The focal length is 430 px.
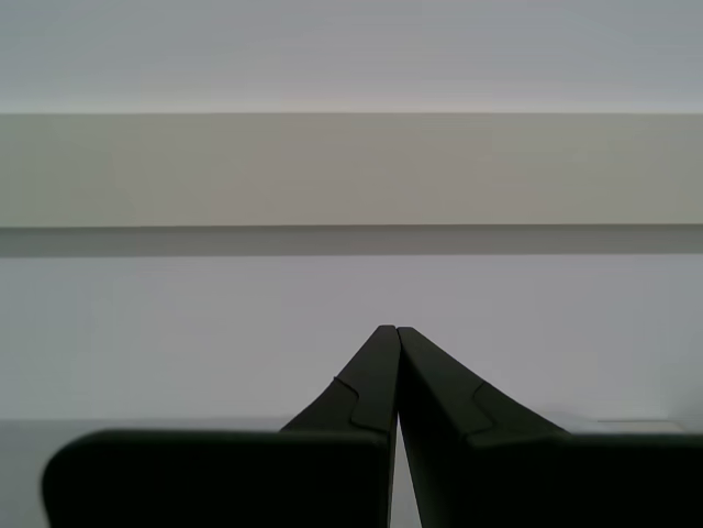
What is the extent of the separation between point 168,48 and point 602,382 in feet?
2.23

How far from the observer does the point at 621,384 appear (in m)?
0.59

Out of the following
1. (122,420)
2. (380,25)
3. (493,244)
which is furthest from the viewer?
(122,420)

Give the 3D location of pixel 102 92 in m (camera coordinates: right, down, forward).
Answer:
(-0.281, -0.190, 0.461)

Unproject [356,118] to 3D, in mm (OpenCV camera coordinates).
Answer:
(-3, -152, 438)

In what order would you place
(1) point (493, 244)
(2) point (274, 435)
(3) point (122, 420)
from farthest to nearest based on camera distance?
(3) point (122, 420)
(1) point (493, 244)
(2) point (274, 435)

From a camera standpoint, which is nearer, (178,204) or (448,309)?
(178,204)

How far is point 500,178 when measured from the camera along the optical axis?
45.7cm

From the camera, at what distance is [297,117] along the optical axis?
17.25 inches

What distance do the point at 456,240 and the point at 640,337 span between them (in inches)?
11.37

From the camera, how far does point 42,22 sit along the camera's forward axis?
443 millimetres

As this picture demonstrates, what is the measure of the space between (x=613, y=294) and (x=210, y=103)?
54.2 centimetres

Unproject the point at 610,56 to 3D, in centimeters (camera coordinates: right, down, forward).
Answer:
(26.4, -22.1, 44.5)

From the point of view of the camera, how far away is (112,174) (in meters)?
0.46

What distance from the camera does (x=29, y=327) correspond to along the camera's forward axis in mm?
568

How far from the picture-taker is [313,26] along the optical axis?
44.0 cm

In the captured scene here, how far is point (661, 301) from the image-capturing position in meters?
0.55

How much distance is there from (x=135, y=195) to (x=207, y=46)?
0.18 m

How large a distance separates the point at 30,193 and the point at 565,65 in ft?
1.97

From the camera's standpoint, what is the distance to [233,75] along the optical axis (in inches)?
17.91

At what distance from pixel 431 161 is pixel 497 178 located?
2.93 inches

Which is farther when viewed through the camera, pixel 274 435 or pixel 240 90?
pixel 240 90

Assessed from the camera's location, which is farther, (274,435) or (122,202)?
(122,202)
